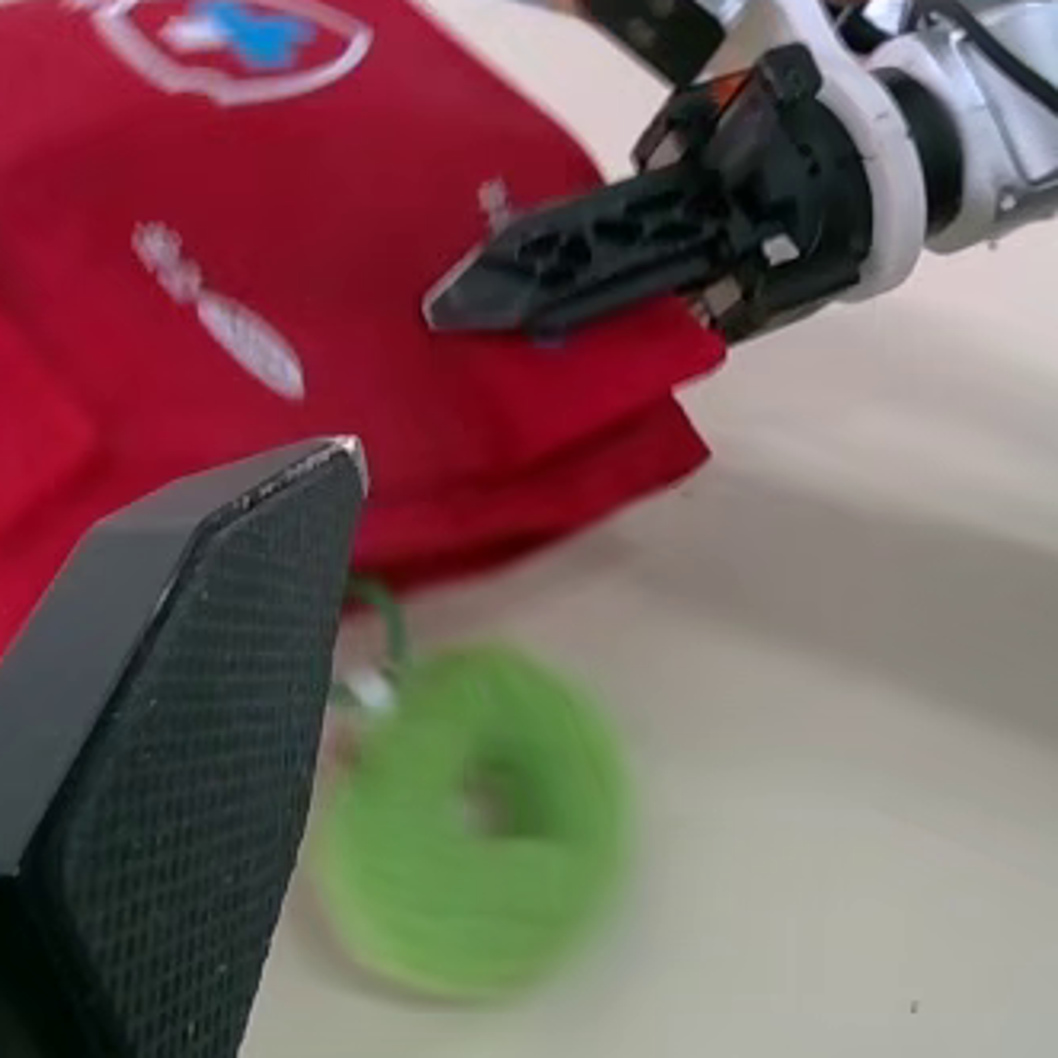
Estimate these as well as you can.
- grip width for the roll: 2.2 inches
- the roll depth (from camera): 9.5 inches
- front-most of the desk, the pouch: the pouch
